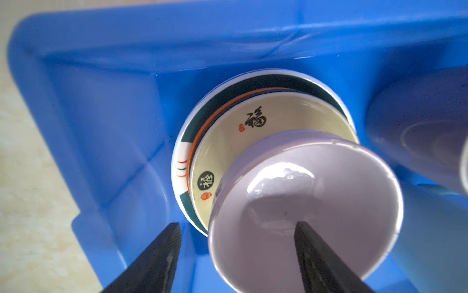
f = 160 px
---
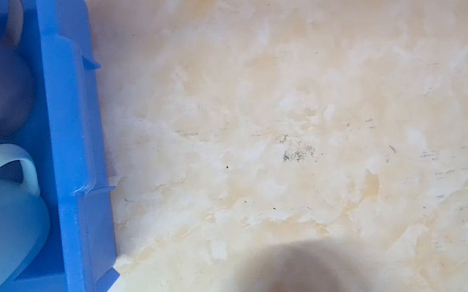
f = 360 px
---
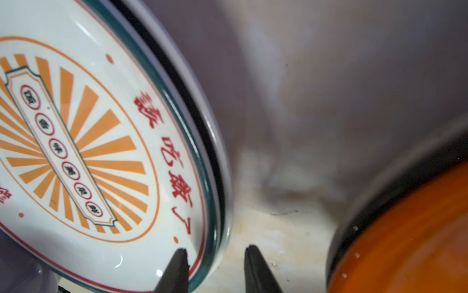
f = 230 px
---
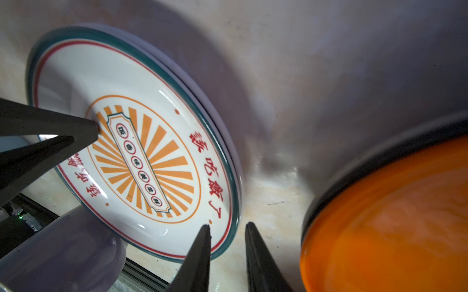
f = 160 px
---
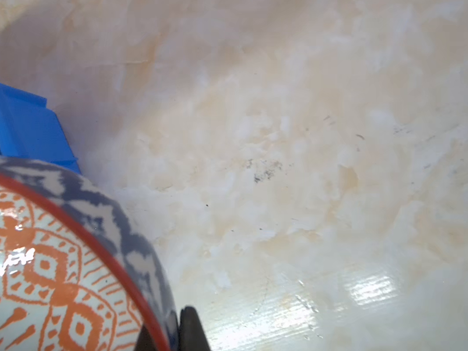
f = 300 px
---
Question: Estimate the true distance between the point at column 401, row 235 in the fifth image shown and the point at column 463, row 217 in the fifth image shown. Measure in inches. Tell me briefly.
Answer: About 1.7 inches apart.

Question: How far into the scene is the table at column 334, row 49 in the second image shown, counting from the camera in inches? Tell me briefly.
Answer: The depth is 12.2 inches.

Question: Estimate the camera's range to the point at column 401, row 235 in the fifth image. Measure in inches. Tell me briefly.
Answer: 10.7 inches or so.

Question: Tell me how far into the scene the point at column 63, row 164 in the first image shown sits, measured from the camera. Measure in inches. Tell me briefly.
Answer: Approximately 2.7 inches.

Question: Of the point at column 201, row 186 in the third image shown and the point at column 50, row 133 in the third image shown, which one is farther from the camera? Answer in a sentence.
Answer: The point at column 50, row 133 in the third image shown is more distant.

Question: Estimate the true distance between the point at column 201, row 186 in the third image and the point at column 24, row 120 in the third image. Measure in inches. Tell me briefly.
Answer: Roughly 3.9 inches in a straight line.

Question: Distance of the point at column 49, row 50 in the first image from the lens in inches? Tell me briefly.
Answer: Roughly 2.3 inches.

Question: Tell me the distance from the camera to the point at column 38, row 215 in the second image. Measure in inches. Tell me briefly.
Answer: It's about 10.9 inches away.

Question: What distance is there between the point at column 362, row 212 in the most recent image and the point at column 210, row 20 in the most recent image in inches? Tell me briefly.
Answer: Around 8.0 inches.

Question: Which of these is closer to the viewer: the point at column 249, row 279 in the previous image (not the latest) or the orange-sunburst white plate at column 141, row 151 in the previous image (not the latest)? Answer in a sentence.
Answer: The point at column 249, row 279 in the previous image (not the latest) is closer.

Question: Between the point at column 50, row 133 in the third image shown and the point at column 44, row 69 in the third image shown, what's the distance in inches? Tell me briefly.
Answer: Straight line: 1.3 inches.

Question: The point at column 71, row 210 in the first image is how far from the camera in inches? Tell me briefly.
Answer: Approximately 7.3 inches.

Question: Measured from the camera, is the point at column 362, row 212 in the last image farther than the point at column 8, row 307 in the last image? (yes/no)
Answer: yes

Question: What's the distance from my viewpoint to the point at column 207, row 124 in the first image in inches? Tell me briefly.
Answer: 5.3 inches from the camera.

